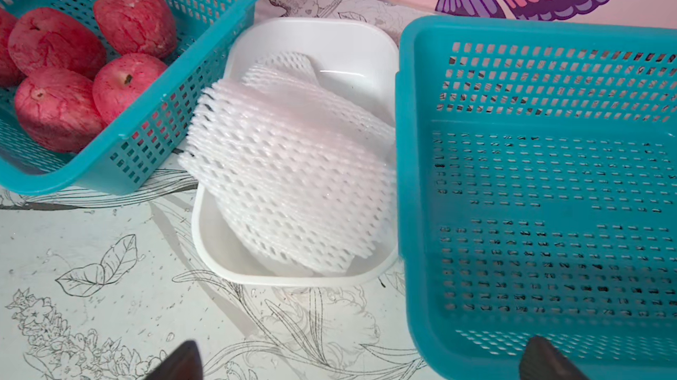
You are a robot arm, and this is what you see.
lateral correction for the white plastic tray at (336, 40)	Left
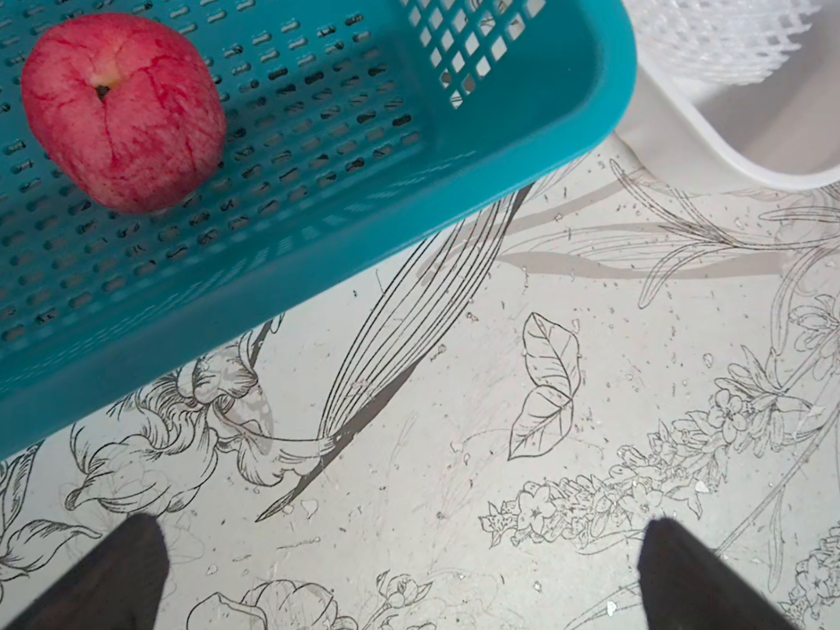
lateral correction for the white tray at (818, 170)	Right
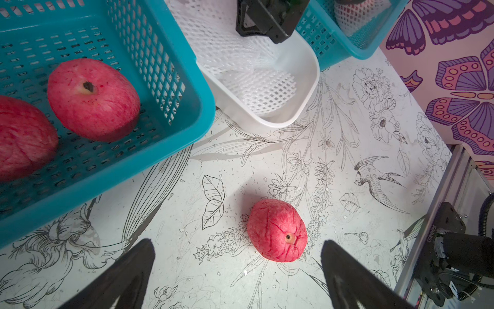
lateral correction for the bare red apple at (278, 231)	Right
